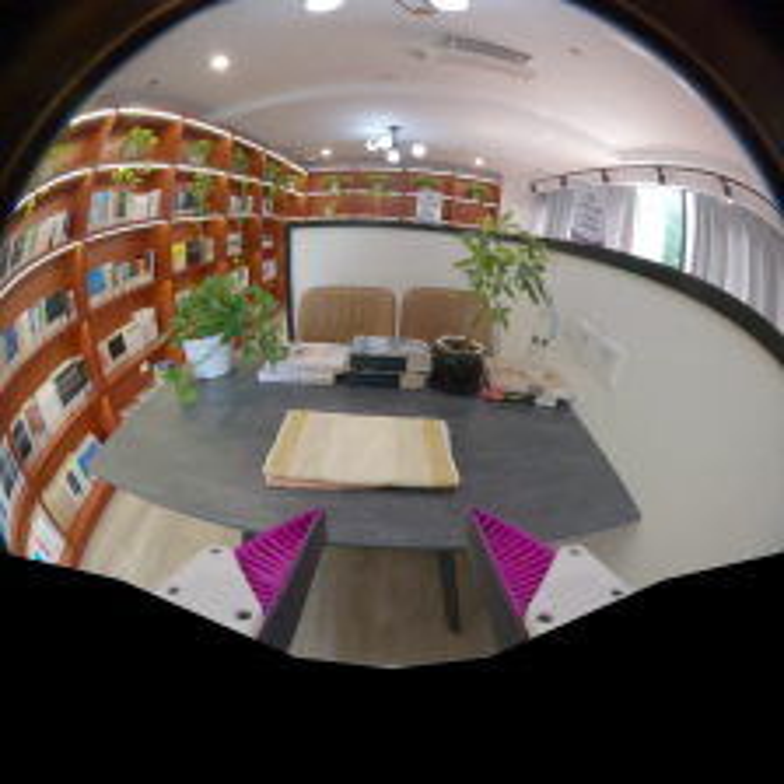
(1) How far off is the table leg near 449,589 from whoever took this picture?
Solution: approx. 75.5cm
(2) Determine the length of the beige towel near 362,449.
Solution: approx. 33.0cm
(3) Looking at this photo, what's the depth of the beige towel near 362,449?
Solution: approx. 54.9cm
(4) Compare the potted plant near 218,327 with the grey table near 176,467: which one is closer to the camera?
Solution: the grey table
